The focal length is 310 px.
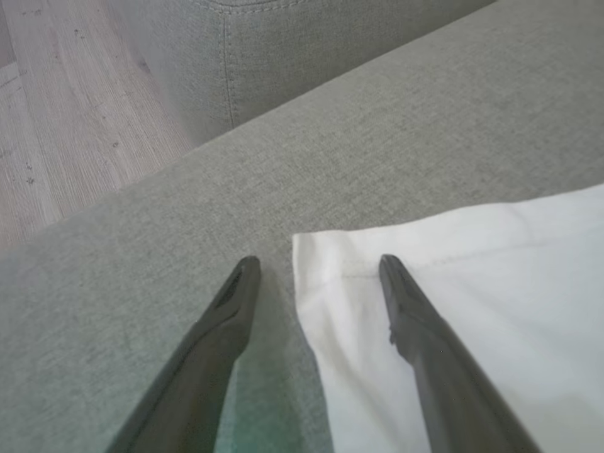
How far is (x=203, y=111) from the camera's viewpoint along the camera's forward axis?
0.963 feet

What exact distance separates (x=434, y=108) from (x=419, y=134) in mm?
18

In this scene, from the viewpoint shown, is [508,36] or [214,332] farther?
[508,36]

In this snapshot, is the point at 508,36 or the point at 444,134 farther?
the point at 508,36

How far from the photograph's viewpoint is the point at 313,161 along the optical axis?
0.443 feet

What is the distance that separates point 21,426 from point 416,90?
0.673 ft

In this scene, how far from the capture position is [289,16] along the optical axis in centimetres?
23.2

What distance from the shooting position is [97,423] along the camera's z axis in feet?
0.310

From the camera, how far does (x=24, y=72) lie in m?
0.664

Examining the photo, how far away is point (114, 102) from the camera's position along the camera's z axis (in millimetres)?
623

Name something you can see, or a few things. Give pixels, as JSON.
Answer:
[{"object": "white sleeve", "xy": [531, 290]}]

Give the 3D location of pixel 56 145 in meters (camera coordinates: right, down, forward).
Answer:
(-0.461, -0.152, 0.592)

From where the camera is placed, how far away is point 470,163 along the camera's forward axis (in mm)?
125

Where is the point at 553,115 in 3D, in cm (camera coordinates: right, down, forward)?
(11.2, -5.0, 13.0)

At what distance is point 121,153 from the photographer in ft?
1.904

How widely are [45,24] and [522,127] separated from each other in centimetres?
99.8

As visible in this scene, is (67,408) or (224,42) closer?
(67,408)

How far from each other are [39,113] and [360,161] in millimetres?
759
